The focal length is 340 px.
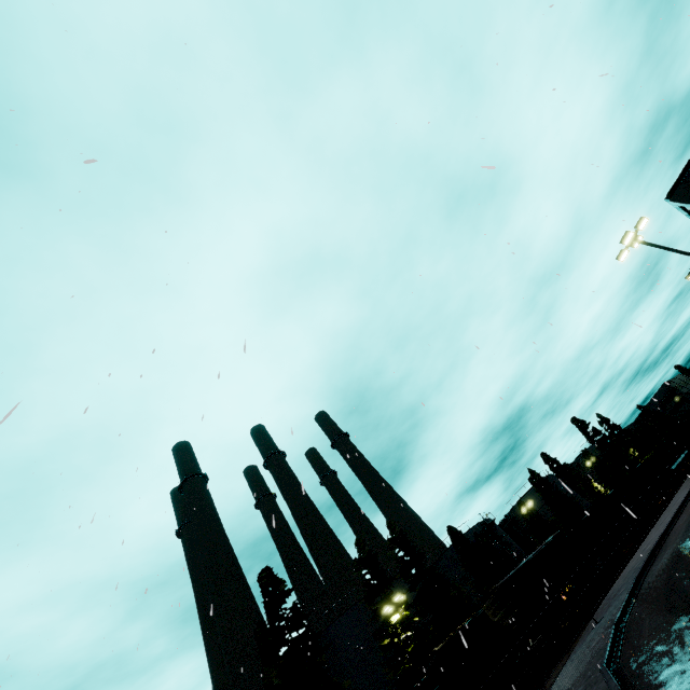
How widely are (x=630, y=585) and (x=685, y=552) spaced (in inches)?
215

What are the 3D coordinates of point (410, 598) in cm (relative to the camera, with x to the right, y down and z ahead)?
(731, 2847, 3869)

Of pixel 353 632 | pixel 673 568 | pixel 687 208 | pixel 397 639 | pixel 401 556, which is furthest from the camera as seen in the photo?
pixel 401 556

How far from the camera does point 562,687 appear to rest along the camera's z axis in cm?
1664

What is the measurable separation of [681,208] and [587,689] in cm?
2029

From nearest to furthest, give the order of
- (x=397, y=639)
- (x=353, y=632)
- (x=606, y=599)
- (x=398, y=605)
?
(x=606, y=599), (x=397, y=639), (x=398, y=605), (x=353, y=632)

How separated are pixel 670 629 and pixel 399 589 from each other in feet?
109

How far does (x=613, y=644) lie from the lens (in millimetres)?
15312

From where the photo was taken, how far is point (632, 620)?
16.5 m

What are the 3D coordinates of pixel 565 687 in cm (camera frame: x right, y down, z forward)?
(1028, 1597, 1609)

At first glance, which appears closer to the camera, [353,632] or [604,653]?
[604,653]

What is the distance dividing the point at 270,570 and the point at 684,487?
45.3m

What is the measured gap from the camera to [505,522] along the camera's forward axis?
62.0 metres

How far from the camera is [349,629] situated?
3459cm

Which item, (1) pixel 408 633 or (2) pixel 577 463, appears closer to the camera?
(1) pixel 408 633

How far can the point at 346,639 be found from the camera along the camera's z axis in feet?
112

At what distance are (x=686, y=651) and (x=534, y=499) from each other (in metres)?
60.3

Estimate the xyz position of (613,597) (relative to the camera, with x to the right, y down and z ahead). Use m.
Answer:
(17.79, 16.72, 22.81)

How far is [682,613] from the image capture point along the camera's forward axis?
1165cm

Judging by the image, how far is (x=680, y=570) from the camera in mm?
15898

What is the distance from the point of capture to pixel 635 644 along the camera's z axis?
13.5 metres

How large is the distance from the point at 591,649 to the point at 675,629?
895 centimetres
